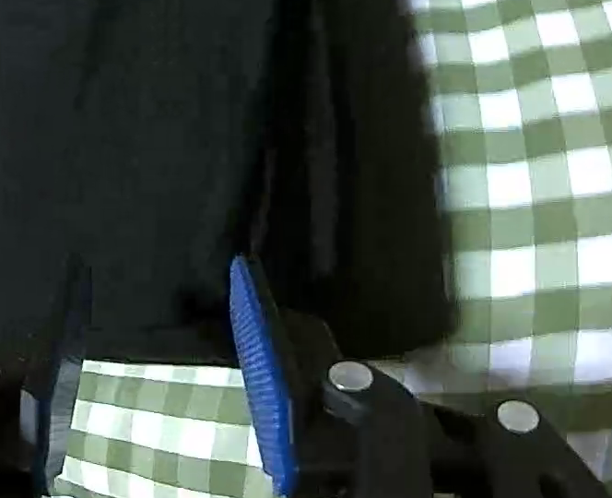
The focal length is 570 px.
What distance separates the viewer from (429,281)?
0.184 metres

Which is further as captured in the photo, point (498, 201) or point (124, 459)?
point (124, 459)

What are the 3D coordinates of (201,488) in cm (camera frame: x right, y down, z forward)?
(-3.4, 9.4, 20.4)

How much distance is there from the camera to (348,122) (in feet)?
0.632

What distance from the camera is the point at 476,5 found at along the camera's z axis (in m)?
0.207

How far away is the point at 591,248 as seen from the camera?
16.3 centimetres

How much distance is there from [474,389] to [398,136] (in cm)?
9.0

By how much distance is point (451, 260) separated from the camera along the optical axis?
0.187 metres

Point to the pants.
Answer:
[154,86]

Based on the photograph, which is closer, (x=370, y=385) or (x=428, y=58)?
(x=370, y=385)

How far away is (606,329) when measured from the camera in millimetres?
153

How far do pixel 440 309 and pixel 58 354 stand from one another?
0.129 m

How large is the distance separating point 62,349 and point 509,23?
0.192 meters

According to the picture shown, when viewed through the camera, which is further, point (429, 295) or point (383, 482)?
point (429, 295)

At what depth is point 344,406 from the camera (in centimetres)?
8.1

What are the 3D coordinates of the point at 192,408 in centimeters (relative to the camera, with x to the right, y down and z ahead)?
(-4.1, 6.3, 21.4)

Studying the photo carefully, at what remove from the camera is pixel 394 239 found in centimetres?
18.7

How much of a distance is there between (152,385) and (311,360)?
0.155 meters
